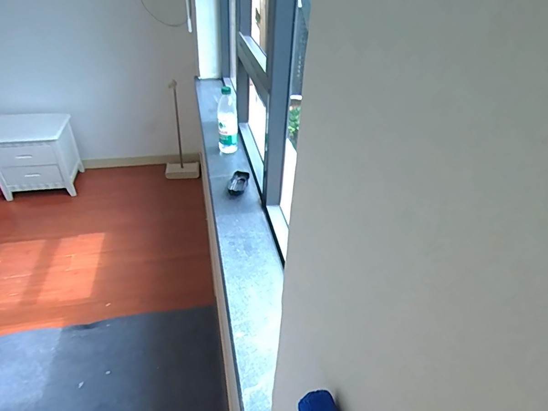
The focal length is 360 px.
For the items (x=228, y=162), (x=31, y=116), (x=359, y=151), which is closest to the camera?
(x=359, y=151)

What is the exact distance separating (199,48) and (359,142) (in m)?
2.032

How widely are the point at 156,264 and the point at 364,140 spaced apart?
196.3 cm

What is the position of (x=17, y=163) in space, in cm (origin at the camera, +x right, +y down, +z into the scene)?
(-165.8, -26.9, 232.1)

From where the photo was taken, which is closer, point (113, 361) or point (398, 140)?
point (398, 140)

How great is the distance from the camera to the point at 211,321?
178.2cm

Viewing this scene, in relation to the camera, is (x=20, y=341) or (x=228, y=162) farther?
(x=20, y=341)

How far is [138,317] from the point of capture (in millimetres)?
1827

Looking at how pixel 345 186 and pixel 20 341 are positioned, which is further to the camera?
pixel 20 341

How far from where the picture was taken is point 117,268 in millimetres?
2081

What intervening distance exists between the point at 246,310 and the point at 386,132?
500 millimetres

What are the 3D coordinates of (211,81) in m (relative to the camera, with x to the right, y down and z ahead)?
(-0.357, -0.707, 2.045)

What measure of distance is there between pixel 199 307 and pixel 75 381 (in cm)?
60.9

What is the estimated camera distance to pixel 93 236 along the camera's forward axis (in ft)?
7.382

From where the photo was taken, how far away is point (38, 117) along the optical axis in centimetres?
242.8

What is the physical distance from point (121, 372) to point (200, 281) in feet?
1.969

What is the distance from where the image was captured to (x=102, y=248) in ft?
7.165

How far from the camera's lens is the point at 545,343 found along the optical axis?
0.435 meters

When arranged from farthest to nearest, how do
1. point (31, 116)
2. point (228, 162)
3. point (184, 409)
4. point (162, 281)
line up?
point (31, 116)
point (162, 281)
point (184, 409)
point (228, 162)

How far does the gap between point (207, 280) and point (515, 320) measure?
1732 mm

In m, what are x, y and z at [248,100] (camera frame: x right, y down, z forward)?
(-0.105, -0.435, 1.488)

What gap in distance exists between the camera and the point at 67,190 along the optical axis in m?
2.569

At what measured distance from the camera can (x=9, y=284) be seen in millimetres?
1935
